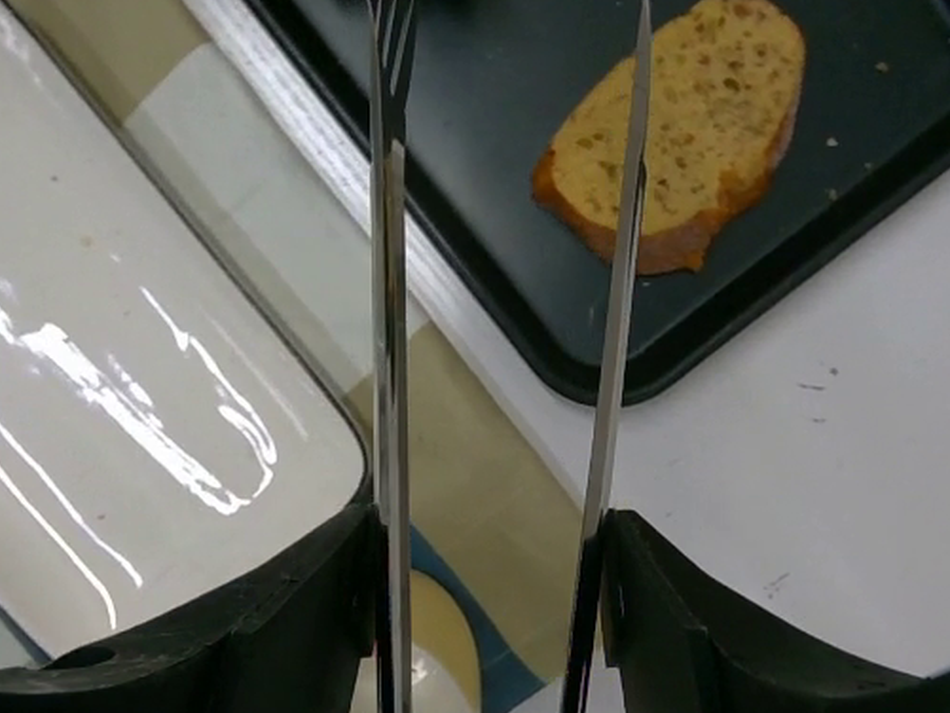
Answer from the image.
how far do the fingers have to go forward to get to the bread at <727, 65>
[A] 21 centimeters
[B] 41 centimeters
[A]
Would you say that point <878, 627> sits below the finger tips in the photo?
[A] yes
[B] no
[A]
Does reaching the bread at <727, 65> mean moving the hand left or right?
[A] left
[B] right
[B]
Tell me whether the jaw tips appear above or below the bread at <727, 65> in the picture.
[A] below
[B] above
[A]
